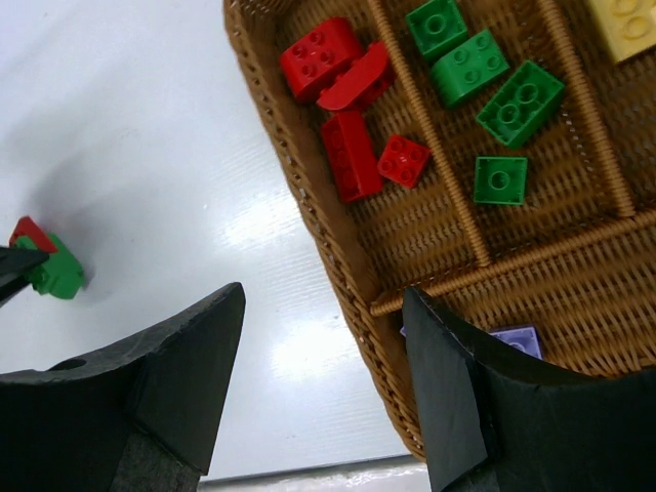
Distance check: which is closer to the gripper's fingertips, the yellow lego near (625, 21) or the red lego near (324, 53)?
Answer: the red lego
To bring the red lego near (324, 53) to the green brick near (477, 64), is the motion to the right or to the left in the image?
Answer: right
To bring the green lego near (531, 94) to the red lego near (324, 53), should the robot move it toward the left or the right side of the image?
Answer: left
